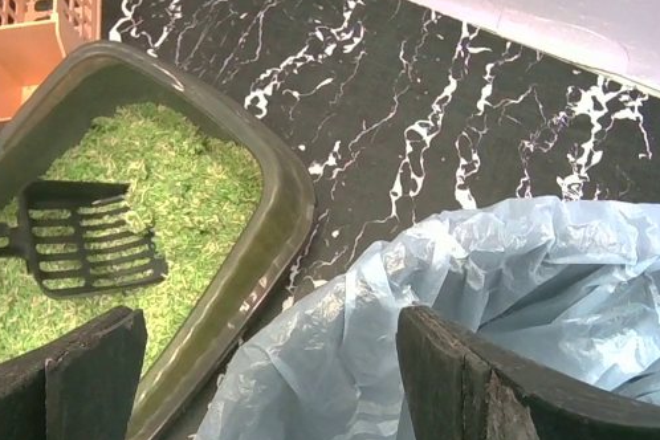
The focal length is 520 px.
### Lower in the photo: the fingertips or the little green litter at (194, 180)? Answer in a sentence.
In the photo, the fingertips appear lower than the little green litter at (194, 180).

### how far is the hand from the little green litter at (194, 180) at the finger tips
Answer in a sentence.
The little green litter at (194, 180) is located 13.3 inches from the end effector's fingertips.

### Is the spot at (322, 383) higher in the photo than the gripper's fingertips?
No.

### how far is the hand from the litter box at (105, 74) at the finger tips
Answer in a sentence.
The litter box is located 14.3 inches from the end effector's fingertips.

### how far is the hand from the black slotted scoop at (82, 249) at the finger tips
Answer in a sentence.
The black slotted scoop at (82, 249) is located 13.2 inches from the end effector's fingertips.

